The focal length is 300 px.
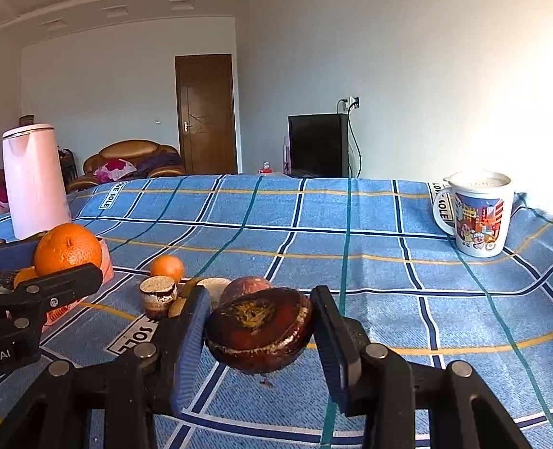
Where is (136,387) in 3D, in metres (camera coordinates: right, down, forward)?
(-0.033, 0.040, 0.059)

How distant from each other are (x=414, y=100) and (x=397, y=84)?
0.148 m

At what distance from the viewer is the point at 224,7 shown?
11.281ft

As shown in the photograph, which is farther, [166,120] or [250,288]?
[166,120]

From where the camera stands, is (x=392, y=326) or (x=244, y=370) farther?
(x=392, y=326)

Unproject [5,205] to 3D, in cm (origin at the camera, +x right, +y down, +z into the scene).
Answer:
(-254.9, -15.6, 191.8)

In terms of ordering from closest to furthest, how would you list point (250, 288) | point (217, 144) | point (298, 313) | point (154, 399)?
point (154, 399), point (298, 313), point (250, 288), point (217, 144)

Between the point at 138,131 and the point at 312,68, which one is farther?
the point at 138,131

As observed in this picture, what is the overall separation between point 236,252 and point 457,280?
265 millimetres

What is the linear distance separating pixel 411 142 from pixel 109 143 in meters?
4.056

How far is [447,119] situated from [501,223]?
1.025 m

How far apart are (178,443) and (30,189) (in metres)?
0.528

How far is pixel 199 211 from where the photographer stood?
1.589ft

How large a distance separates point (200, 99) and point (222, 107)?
0.376m

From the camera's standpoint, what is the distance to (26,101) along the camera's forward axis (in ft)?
9.911

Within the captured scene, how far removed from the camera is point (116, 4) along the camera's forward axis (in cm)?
267.2

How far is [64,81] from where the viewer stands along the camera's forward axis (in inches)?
126.38

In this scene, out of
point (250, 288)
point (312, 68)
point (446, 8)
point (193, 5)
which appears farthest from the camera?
point (193, 5)

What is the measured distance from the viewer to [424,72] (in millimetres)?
1125

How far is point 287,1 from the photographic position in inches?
86.44

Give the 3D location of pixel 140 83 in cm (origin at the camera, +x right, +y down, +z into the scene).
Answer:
(-199.8, -209.2, 371.2)

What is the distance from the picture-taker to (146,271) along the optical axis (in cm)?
31.9

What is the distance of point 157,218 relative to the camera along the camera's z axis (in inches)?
19.13
